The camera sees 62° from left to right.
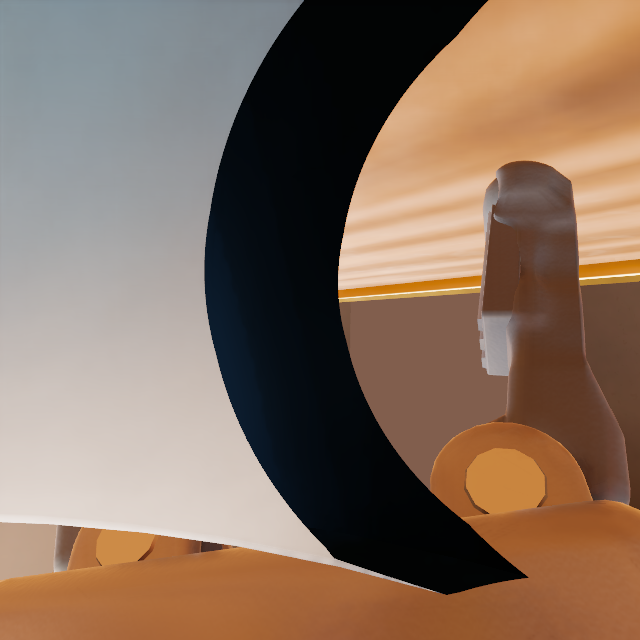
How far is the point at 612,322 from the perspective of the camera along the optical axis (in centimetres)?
555.0

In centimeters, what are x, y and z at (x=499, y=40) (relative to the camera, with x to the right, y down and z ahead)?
(2.9, -4.5, 8.5)

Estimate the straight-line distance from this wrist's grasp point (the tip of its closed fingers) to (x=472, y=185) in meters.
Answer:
0.073

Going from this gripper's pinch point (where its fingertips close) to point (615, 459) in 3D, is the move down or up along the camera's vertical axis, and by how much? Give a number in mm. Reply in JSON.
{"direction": "down", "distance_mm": 33}

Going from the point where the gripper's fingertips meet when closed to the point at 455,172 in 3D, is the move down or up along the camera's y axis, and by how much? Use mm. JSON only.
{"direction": "up", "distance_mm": 27}

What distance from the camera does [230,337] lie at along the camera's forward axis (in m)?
0.022

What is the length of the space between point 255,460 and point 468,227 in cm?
23.1

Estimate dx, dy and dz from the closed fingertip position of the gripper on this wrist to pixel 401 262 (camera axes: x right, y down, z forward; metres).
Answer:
(0.055, -0.022, 0.231)

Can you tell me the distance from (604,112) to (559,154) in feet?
0.087

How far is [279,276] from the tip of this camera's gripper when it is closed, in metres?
0.102

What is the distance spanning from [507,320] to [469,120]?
0.056 meters

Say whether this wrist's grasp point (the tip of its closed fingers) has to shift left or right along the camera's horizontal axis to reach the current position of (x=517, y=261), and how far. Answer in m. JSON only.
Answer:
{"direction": "right", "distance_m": 0.034}

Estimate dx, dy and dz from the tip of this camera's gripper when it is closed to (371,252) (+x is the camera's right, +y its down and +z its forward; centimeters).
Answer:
(3.0, -2.4, 18.9)

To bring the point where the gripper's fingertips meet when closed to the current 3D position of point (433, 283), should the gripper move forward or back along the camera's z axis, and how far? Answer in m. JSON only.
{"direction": "forward", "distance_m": 0.344}

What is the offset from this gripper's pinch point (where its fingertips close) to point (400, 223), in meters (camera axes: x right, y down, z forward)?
(0.035, -0.026, 0.106)

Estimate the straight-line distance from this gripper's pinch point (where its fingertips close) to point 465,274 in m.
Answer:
0.319

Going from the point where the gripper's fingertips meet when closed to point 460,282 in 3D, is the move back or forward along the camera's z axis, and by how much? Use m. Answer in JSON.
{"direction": "forward", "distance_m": 0.319}

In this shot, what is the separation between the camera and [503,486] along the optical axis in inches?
2.48

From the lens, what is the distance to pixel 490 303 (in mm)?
85

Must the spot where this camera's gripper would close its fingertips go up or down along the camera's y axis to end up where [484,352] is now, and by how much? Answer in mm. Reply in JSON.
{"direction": "down", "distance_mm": 22}
